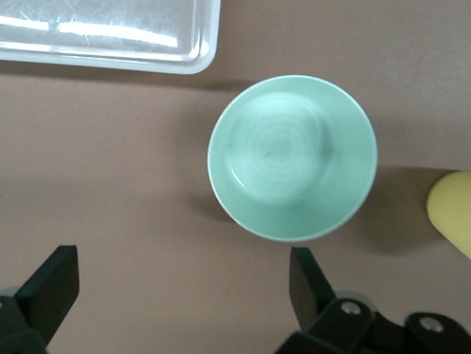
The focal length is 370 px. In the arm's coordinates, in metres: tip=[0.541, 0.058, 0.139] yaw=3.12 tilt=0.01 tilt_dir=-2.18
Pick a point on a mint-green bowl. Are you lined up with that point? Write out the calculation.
Mint-green bowl: at (293, 158)
Spot straight below the gripper: (193, 191)
Error right in the picture ≈ 0.082 m
Error up in the picture ≈ 0.028 m
Picture right, in the arm's axes = (cos(yaw), sin(yaw)) = (cos(3.12), sin(3.12)) = (-1.000, 0.022)
Picture up, in the arm's axes = (-sin(yaw), cos(yaw)) = (-0.022, -1.000)
Move = error right × picture right + error up × picture up = 0.082 × (-1.000, 0.022) + 0.028 × (-0.022, -1.000) = (-0.083, -0.026) m
Target = tip + move = (0.541, 0.058) + (-0.083, -0.026) = (0.458, 0.032) m
Distance to move = √((-0.083)² + (-0.026)²) = 0.087 m
Lined up (within 0.02 m)? 0.087 ≥ 0.02, so no
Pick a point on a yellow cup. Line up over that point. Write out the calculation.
Yellow cup: at (469, 217)
Spot straight below the gripper: (193, 191)
Error right in the picture ≈ 0.191 m
Error up in the picture ≈ -0.008 m
Picture right, in the arm's axes = (cos(yaw), sin(yaw)) = (cos(3.12), sin(3.12)) = (-1.000, 0.022)
Picture up, in the arm's axes = (-sin(yaw), cos(yaw)) = (-0.022, -1.000)
Move = error right × picture right + error up × picture up = 0.191 × (-1.000, 0.022) + (-0.008) × (-0.022, -1.000) = (-0.191, 0.012) m
Target = tip + move = (0.541, 0.058) + (-0.191, 0.012) = (0.350, 0.070) m
Distance to move = √((-0.191)² + 0.012²) = 0.191 m
Lined up already (within 0.02 m)? 0.191 ≥ 0.02, so no
